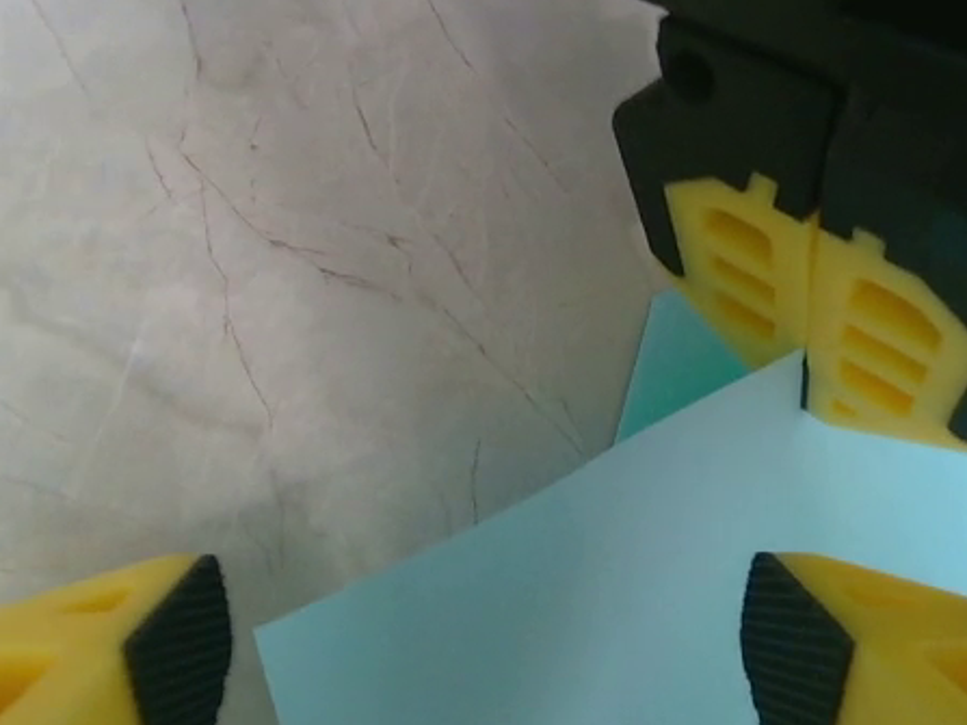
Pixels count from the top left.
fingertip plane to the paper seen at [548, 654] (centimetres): 2.0
